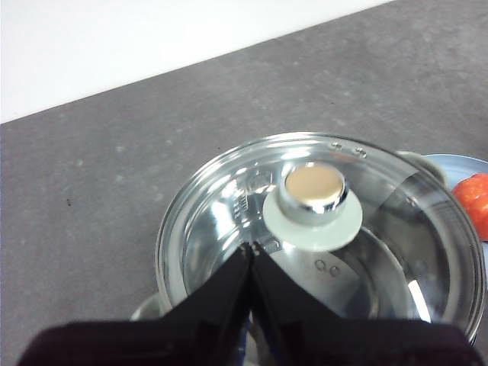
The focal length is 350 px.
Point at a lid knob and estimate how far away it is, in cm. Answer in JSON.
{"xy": [313, 192], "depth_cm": 22.7}
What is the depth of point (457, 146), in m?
0.54
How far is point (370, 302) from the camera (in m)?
0.34
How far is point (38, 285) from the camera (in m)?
0.41
